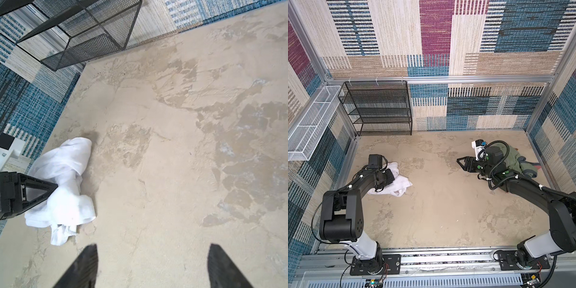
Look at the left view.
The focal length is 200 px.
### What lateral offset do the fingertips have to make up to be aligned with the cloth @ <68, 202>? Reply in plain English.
Seen from the wrist camera, the cloth @ <68, 202> is offset from the fingertips by 15.6 cm to the left.

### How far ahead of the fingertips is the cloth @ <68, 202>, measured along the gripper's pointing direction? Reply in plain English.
The fingertips would come level with the cloth @ <68, 202> after a forward move of 23.2 cm.

